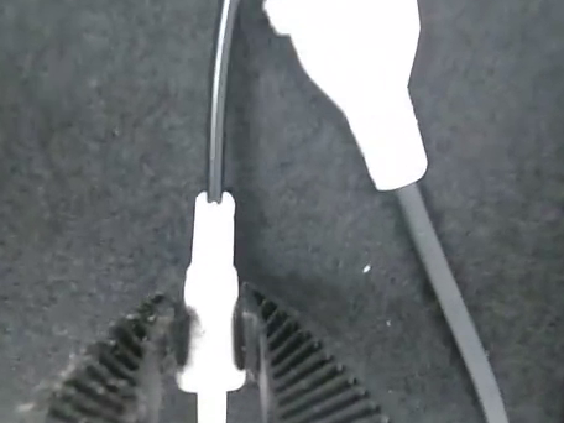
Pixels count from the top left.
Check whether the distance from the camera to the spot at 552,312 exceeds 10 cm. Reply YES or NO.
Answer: YES.
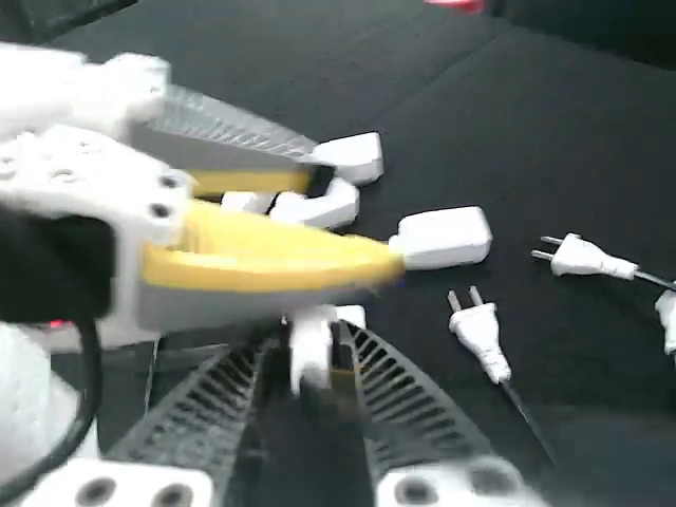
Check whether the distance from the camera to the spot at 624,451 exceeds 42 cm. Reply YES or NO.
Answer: NO.
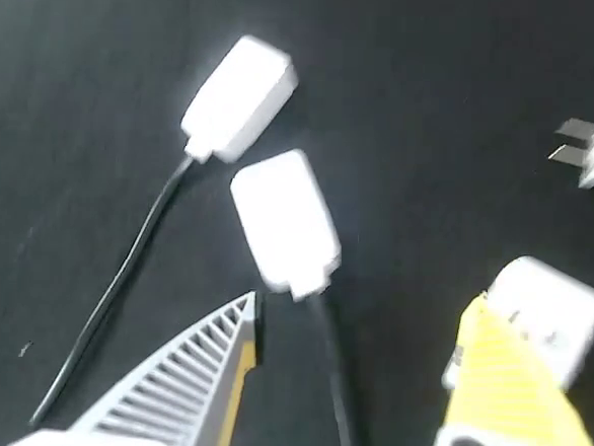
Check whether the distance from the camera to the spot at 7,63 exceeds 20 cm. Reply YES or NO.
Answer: YES.
